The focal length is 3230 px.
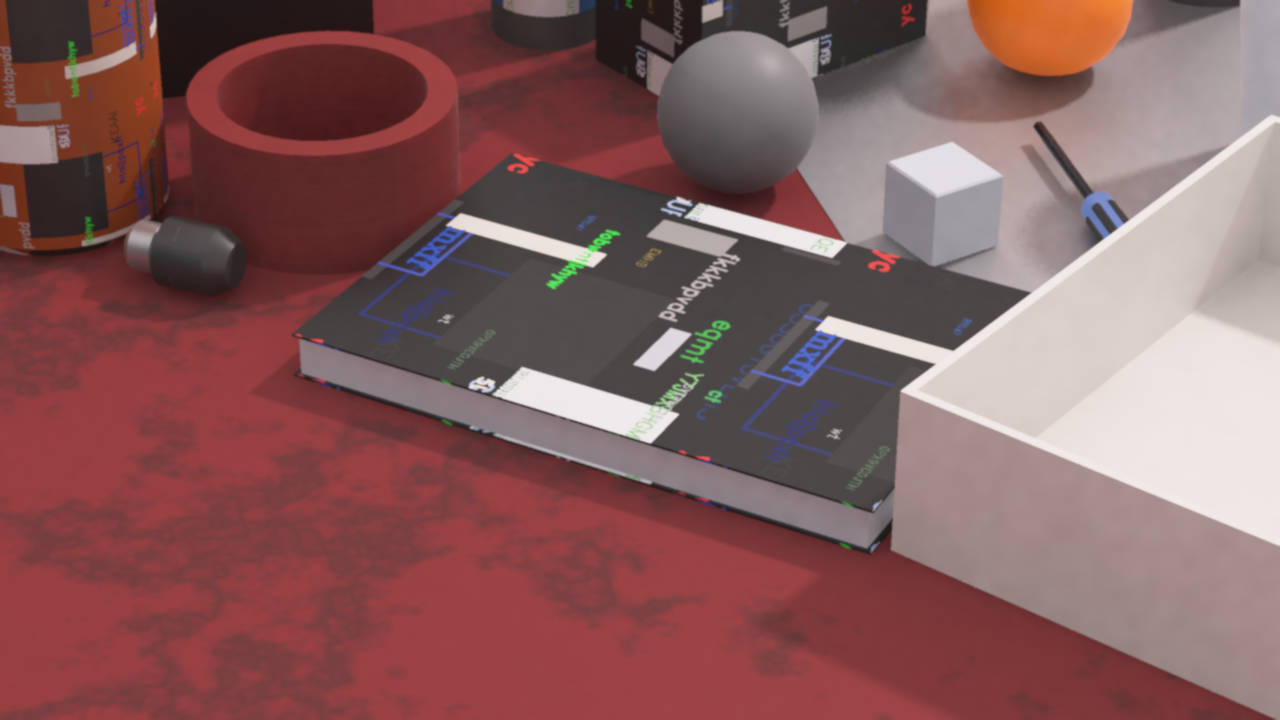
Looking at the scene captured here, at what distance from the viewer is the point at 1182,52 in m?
1.297

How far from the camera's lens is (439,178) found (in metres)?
1.153

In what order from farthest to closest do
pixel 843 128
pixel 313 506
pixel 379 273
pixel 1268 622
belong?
pixel 843 128
pixel 379 273
pixel 313 506
pixel 1268 622

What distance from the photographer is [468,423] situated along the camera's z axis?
3.478 feet

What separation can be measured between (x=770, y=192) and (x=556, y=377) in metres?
0.175

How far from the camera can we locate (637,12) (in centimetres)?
125.3

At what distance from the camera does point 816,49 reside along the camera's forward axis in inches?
49.96

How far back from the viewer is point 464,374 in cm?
105.7

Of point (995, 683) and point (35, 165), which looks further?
point (35, 165)

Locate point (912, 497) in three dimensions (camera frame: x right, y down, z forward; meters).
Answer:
(0.083, 0.042, 0.988)

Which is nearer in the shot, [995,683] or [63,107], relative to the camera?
[995,683]

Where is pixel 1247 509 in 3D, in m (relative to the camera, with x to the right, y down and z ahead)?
(0.192, 0.047, 1.019)

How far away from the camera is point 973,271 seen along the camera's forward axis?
1.149 metres

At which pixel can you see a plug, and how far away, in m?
(187, 255), 1.117 m

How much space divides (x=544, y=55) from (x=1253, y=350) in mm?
335

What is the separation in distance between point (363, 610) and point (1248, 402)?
30.7 cm

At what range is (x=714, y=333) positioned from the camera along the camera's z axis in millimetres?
1080

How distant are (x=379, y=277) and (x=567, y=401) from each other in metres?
0.102
